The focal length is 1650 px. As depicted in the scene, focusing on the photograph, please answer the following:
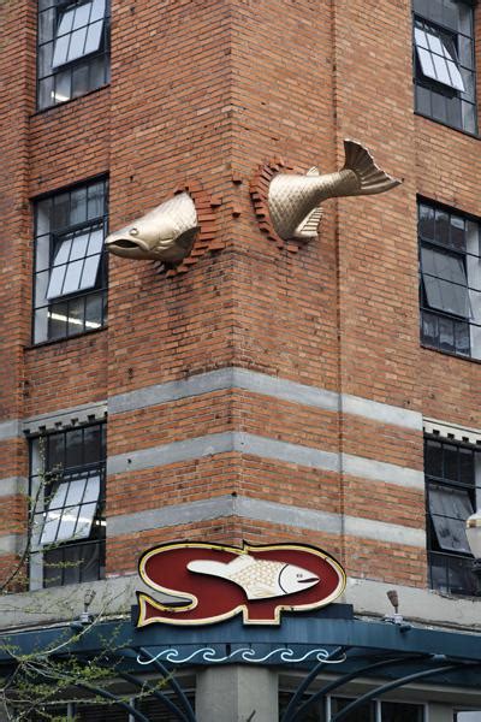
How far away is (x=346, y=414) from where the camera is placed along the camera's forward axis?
2216cm

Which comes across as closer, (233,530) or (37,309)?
(233,530)

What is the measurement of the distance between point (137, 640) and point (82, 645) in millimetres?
828

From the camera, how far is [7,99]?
25719 millimetres

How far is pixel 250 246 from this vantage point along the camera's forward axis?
2172 cm

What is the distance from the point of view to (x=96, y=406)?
22969 mm

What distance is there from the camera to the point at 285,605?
62.3 feet

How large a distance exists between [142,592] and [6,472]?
5.01 metres

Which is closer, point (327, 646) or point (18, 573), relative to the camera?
point (327, 646)

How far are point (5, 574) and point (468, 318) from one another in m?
7.93

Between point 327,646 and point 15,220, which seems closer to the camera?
point 327,646

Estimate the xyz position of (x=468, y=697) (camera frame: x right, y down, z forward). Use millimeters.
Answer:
(3158, 4658, 22922)

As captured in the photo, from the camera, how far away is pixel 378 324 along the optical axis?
2302cm

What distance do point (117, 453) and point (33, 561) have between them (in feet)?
7.87

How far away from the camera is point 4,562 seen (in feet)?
76.5

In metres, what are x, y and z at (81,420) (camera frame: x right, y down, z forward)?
(-2.23, 0.83, 23.14)

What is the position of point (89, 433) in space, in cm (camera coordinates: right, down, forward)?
(-213, 103, 2334)

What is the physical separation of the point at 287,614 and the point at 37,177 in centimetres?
902

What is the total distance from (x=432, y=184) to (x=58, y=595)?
8.31 metres

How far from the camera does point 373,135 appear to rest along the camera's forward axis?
23.9 meters

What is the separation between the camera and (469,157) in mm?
25891
